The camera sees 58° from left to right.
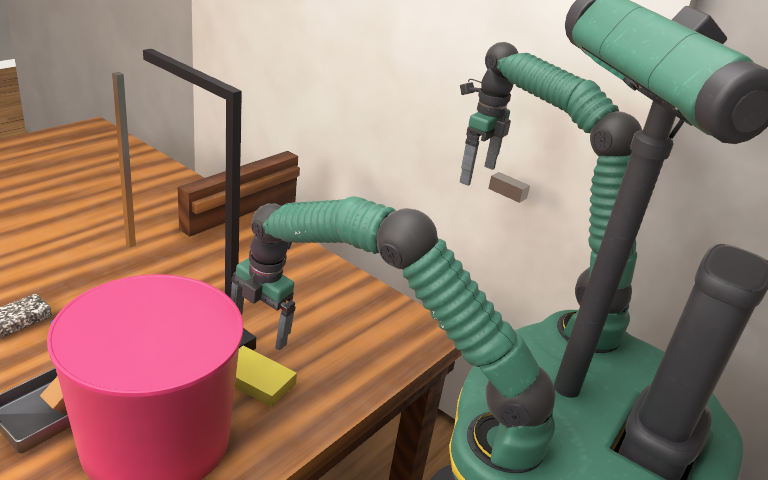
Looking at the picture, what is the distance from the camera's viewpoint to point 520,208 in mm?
1967

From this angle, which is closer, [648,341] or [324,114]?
[648,341]

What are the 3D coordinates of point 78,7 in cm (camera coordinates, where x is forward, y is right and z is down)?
(321.6, -141.4, -107.6)

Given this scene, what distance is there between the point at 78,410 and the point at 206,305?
278 mm

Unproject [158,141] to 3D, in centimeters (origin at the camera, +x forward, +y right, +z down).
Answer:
(316.0, -102.6, -44.8)

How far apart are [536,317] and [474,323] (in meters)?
1.075

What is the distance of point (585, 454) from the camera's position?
1162 mm

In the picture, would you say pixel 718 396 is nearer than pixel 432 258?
No

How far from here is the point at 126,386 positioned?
1.096 metres

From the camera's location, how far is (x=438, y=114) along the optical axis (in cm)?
204.1

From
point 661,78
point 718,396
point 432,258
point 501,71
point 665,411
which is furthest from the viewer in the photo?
point 718,396

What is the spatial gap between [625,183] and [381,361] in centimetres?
78.0

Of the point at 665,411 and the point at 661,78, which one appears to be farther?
the point at 665,411

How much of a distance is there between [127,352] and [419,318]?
823mm

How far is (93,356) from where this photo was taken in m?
1.144

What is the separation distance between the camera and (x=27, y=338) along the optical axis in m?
1.557

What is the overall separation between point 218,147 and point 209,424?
1.755m

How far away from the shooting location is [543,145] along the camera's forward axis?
1.854m

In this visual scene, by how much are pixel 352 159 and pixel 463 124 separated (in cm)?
47.7

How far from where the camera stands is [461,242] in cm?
214.8

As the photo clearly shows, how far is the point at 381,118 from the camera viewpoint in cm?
218.8

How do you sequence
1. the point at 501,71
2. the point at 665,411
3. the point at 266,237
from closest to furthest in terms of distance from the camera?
1. the point at 665,411
2. the point at 266,237
3. the point at 501,71

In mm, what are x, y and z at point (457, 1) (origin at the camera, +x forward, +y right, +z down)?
(1875, 198, -643)
